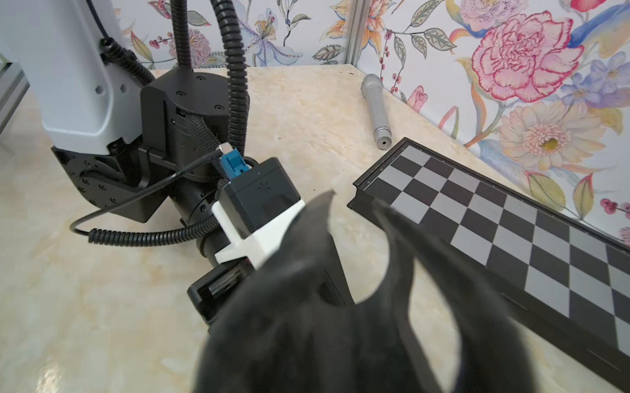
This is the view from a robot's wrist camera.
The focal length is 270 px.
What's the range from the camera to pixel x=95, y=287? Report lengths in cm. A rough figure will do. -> Roughly 25 cm.
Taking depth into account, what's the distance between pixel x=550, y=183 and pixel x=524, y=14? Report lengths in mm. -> Roughly 250 mm.
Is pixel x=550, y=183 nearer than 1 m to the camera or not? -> Yep.
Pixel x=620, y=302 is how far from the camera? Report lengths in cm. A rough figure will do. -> Roughly 27 cm.
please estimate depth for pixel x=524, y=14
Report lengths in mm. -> Roughly 405 mm.
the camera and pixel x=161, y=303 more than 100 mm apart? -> Yep.
